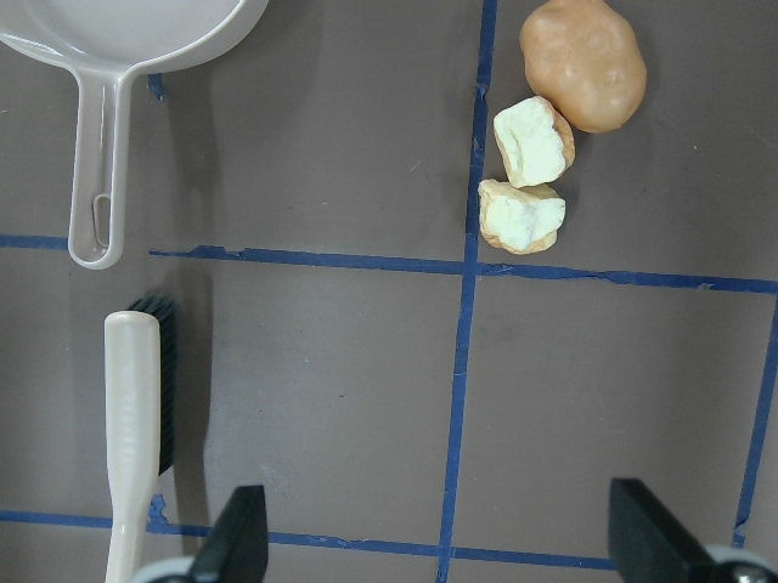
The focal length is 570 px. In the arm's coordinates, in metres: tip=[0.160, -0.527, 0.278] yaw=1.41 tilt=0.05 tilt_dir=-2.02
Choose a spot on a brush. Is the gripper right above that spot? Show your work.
Brush: pixel (139, 333)
Where the gripper would land: (424, 329)
Offset right in the image ≈ -0.201 m
Offset up in the image ≈ 0.010 m
Image right, in the arm's axes = (cos(yaw), sin(yaw)) = (cos(1.41), sin(1.41)) = (0.160, 0.987)
Image up, in the arm's axes = (-sin(yaw), cos(yaw)) = (-0.987, 0.160)
Move = offset right × image right + offset up × image up = -0.201 × (0.160, 0.987) + 0.010 × (-0.987, 0.160) = (-0.042, -0.197) m
Target = tip + move = (0.160, -0.527) + (-0.042, -0.197) = (0.118, -0.724) m
Distance to move = √((-0.042)² + (-0.197)²) = 0.201 m
Lined up (within 0.02 m)? 0.201 ≥ 0.02, so no
